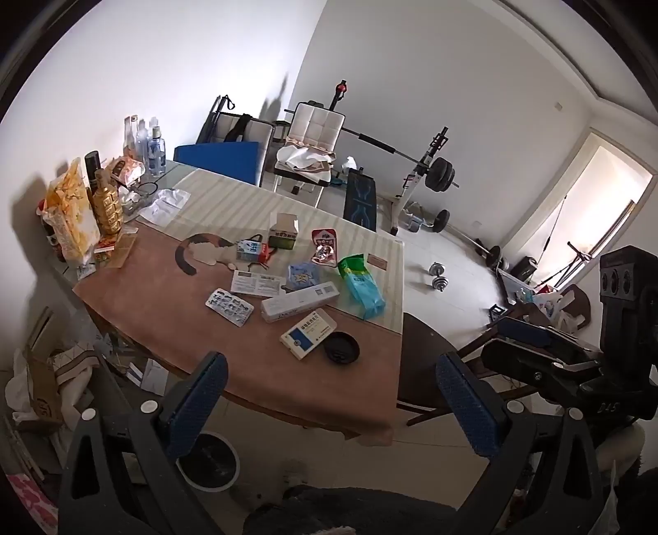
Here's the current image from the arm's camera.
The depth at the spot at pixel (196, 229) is 0.68 meters.
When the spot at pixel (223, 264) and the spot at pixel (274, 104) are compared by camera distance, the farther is the spot at pixel (274, 104).
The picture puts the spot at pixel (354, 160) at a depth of 2.34 meters.
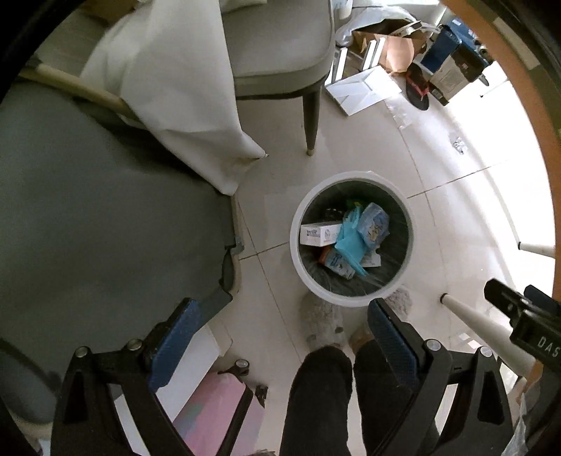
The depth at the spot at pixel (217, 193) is 0.55 meters.
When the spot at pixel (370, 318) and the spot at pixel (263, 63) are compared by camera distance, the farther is the spot at pixel (263, 63).
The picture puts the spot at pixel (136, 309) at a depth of 0.25 meters.
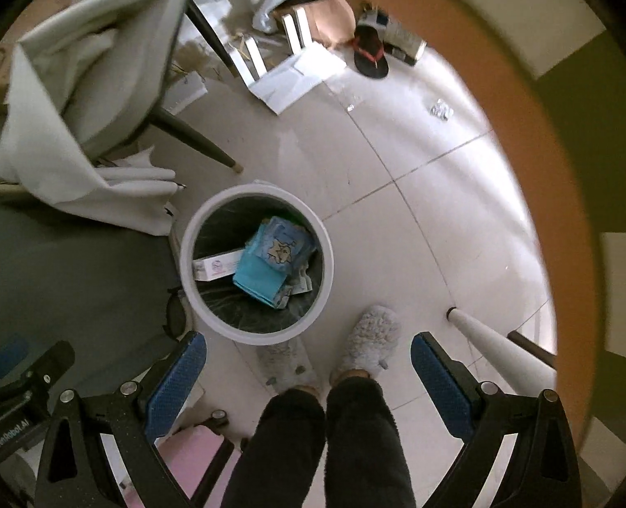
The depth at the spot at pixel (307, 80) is 0.56 meters.
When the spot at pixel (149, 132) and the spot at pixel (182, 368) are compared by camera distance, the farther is the spot at pixel (149, 132).
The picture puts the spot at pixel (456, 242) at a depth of 0.57 meters.
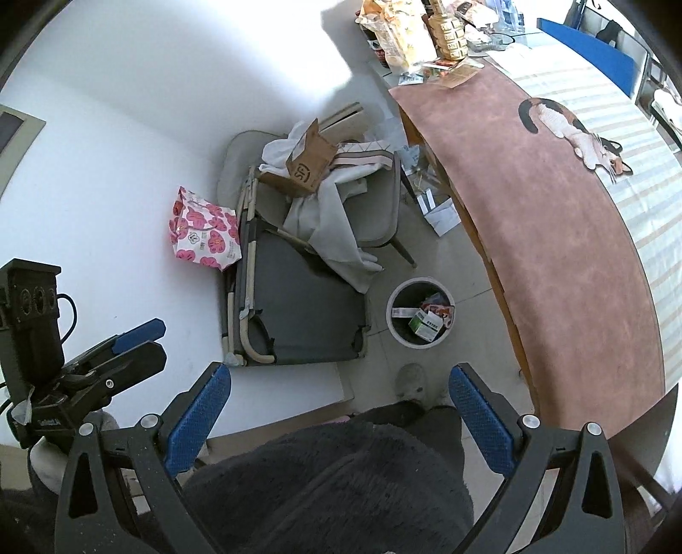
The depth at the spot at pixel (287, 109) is 0.76 meters.
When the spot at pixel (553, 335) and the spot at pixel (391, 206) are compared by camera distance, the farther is the spot at pixel (391, 206).
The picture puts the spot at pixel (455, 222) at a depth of 1.08 meters.
